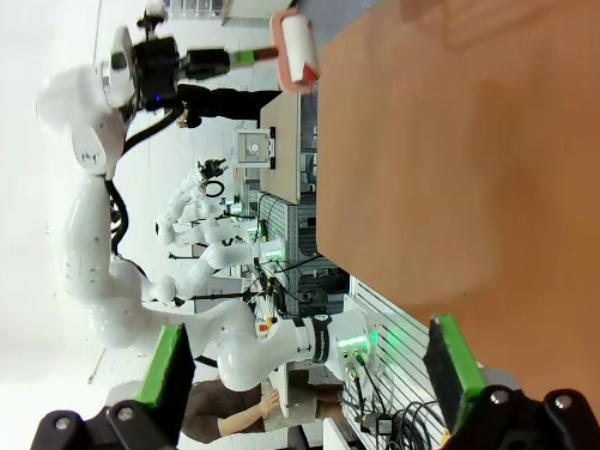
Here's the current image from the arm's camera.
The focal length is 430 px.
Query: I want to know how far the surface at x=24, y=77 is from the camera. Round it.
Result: 2.9 m
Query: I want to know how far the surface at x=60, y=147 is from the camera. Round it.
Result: 3.0 m
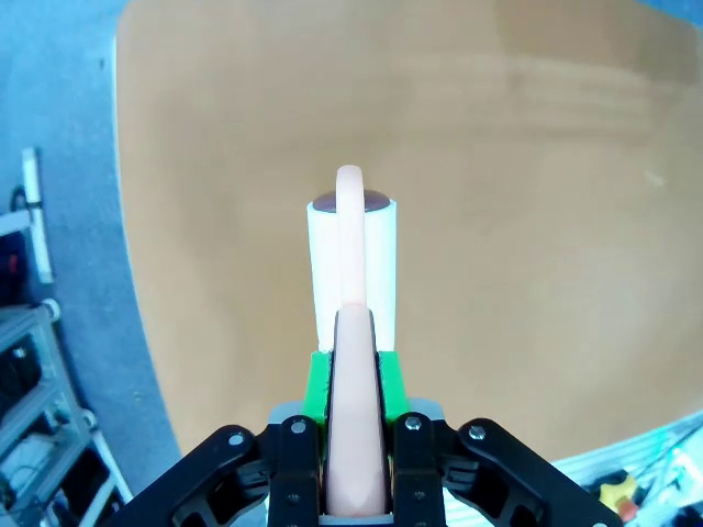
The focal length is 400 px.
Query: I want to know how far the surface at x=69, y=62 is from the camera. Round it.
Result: 1.0 m
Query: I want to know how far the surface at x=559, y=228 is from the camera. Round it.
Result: 0.4 m
